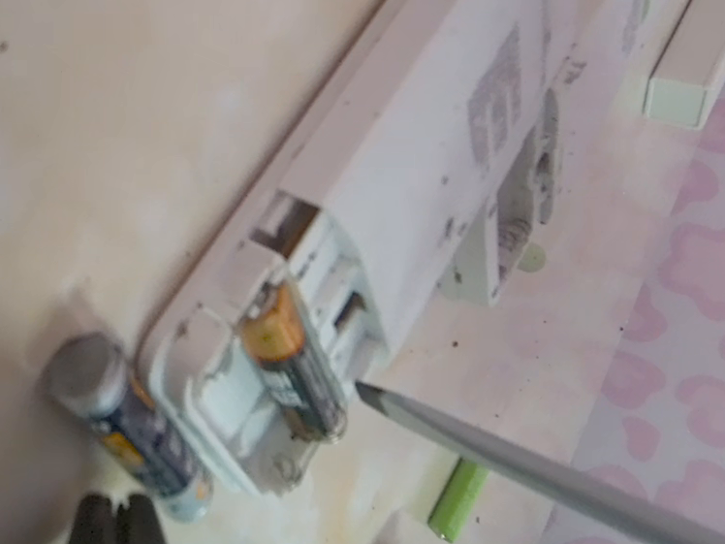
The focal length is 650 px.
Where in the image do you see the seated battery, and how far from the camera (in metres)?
(287, 361), 0.106 metres

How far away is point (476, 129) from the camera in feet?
0.447

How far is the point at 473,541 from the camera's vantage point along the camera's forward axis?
43.5 centimetres

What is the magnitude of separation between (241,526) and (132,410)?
0.241 ft

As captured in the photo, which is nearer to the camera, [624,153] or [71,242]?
[71,242]

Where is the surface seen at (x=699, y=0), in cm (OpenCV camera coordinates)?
(17.2, -14.2, 42.9)

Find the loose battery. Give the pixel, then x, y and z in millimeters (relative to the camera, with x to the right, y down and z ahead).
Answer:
[127, 435], at (-32, 22, 89)

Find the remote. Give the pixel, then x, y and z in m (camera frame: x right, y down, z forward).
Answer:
[413,143], at (0.008, -0.020, 0.117)

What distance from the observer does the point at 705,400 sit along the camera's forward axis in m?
0.818

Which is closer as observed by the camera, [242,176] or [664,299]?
[242,176]

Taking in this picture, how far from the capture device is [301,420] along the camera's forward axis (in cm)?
12.1

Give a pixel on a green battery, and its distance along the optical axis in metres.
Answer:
(457, 498), 0.316 metres

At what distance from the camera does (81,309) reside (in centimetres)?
8.2

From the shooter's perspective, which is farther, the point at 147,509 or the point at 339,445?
the point at 339,445

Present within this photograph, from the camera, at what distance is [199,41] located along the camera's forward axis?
0.275 feet

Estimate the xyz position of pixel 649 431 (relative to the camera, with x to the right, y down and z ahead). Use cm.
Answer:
(25.9, 13.7, 83.0)

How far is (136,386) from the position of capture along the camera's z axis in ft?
0.291

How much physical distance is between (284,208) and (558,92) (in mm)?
106

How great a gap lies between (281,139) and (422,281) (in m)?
0.042

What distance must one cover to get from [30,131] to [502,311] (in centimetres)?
25.2

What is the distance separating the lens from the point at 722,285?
2.682 feet
